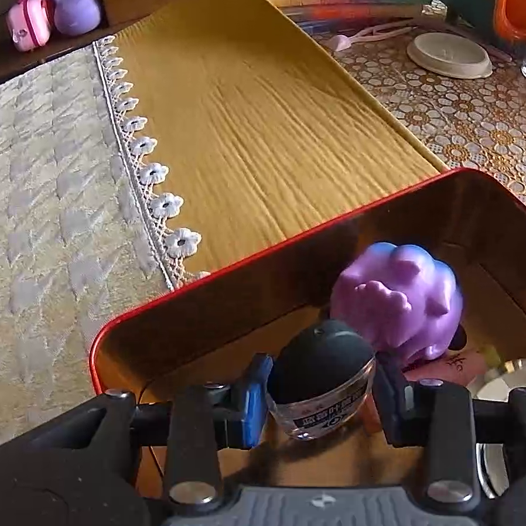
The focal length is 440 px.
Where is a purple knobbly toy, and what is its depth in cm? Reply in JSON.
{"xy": [402, 300], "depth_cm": 15.2}
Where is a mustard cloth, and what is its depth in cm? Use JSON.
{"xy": [272, 142], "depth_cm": 29.7}
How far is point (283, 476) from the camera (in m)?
0.164
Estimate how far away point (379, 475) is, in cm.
16.5
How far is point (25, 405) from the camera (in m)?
0.178
